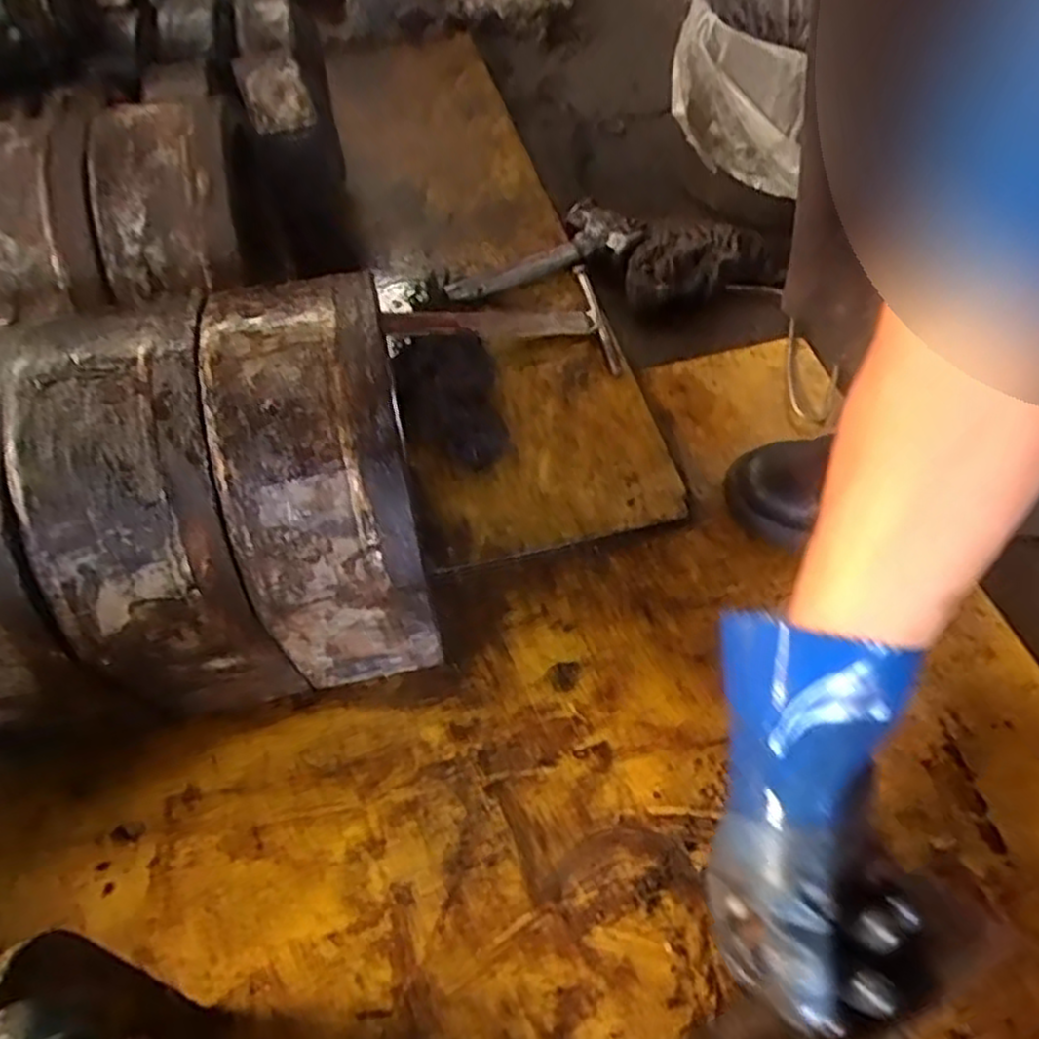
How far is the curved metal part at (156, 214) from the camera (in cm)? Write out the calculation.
Endpoints: (149, 103), (174, 293)
Real span ≈ 13.6 cm
Span in pixels = sqrt((174 - 149)^2 + (293 - 103)^2) = 192 px
Focal length ≈ 760 px
Depth = focal length * real span / span in pixels = 760 * 13.6 / 192 = 53.8 cm
